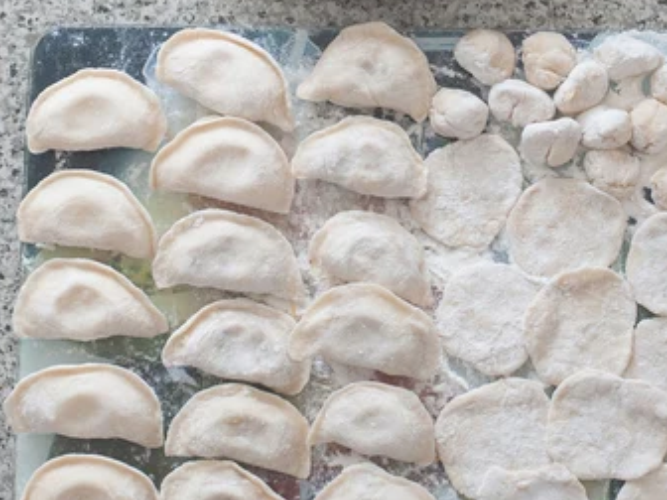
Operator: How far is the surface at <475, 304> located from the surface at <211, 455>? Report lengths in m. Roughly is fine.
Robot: About 0.2 m.
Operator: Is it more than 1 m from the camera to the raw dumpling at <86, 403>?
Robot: yes
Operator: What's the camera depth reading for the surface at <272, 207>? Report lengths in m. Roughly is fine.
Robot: The camera is 1.4 m from the surface at <272, 207>.
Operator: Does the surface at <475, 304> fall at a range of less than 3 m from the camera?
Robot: yes
